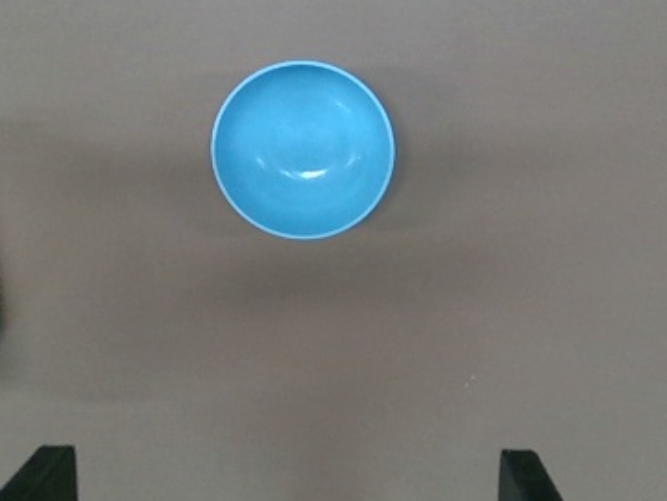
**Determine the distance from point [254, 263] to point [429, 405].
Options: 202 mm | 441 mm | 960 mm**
202 mm

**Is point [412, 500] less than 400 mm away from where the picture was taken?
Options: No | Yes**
No

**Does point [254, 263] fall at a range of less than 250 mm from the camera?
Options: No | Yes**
No

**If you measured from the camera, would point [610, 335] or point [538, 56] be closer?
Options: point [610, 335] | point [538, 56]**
point [538, 56]

